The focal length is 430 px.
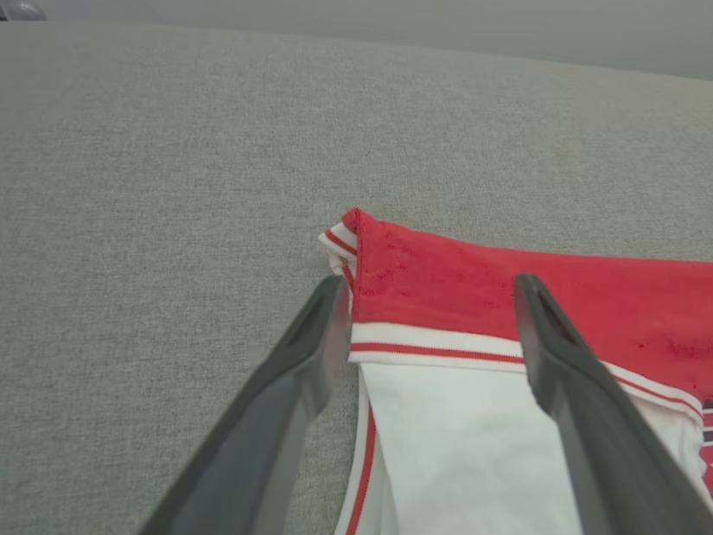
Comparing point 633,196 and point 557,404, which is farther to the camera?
point 633,196

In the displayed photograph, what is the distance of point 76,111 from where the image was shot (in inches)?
11.04

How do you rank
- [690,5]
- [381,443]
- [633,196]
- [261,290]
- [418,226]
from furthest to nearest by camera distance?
[690,5], [633,196], [418,226], [261,290], [381,443]

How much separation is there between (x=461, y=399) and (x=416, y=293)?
0.051 m

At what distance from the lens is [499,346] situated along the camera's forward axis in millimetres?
190

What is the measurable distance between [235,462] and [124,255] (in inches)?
7.39

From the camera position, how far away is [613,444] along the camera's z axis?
61 millimetres

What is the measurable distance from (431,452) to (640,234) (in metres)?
0.204

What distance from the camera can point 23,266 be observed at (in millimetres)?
216

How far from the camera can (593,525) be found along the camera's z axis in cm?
5.9

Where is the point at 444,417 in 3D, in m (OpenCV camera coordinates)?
(0.037, 0.063, 0.176)

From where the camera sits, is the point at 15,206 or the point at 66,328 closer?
the point at 66,328

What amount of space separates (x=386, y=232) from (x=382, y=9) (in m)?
0.497

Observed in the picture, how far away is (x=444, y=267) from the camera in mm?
206

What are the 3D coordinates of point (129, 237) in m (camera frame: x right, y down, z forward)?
(-0.114, -0.016, 0.228)

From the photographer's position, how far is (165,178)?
0.825 feet

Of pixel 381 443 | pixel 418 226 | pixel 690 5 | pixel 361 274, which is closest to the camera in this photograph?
pixel 381 443

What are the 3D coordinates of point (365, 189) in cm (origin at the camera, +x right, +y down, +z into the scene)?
(0.6, -4.8, 25.7)

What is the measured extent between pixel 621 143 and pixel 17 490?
41.3 cm

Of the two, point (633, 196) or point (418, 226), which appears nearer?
point (418, 226)

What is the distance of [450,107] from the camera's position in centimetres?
31.7

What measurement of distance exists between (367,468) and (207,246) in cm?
13.4

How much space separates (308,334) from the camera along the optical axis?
88 millimetres
